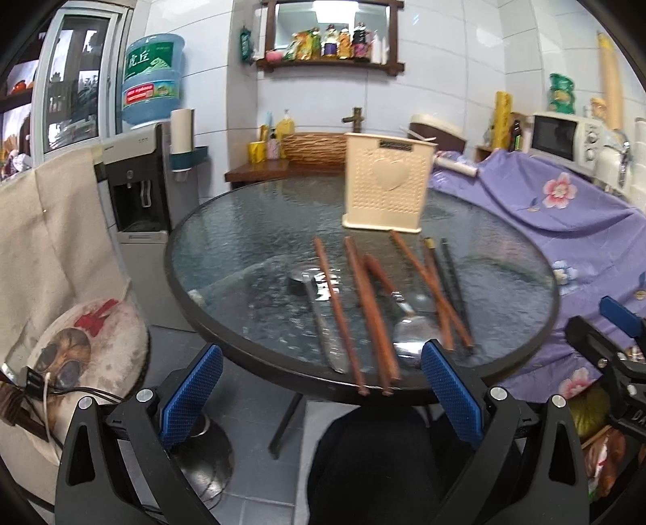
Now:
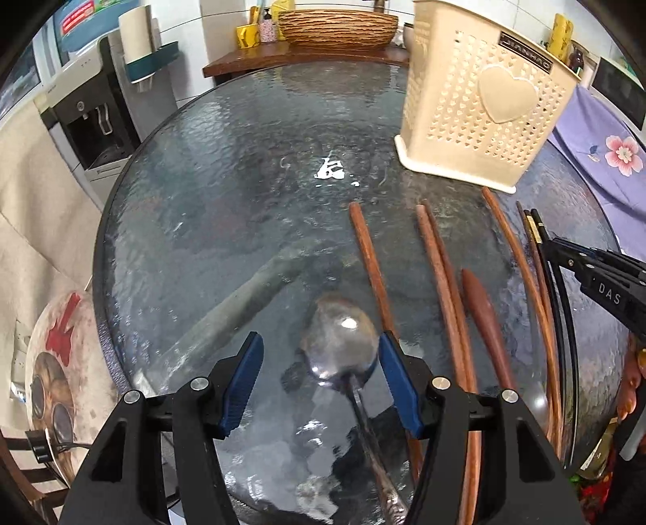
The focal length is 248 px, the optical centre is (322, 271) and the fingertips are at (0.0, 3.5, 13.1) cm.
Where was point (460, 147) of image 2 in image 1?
[373, 209]
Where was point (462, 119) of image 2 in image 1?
[369, 193]
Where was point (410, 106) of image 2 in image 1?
[346, 194]
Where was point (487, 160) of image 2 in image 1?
[391, 214]
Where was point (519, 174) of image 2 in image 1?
[415, 218]
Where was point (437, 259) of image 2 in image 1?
[351, 253]
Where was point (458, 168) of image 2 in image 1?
[375, 222]
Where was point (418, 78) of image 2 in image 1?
[346, 175]
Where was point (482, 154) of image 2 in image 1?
[387, 211]
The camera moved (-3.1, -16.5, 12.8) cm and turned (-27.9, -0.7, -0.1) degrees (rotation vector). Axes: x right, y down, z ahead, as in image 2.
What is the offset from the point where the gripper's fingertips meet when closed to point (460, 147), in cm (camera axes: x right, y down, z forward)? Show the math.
Match in image 1: (373, 209)
Lens distortion: too large to triangulate
Estimated depth: about 16.9 cm
Right of the camera: about 11.8 cm
Down from the camera: about -10.6 cm
Offset = (right, down, depth) - fingertips = (11.8, -10.6, 16.9) - (0.0, 3.5, 13.1) = (11.8, -14.1, 3.8) cm
Between the fingers? no
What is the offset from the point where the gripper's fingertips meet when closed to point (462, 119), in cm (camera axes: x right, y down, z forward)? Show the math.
Match in image 1: (369, 193)
Lens distortion: too large to triangulate
Estimated depth: about 14.5 cm
Right of the camera: about 11.0 cm
Down from the camera: about -12.0 cm
Offset = (right, down, depth) - fingertips = (11.0, -12.0, 14.5) - (0.0, 3.5, 13.1) = (11.0, -15.5, 1.4) cm
Between the fingers? no
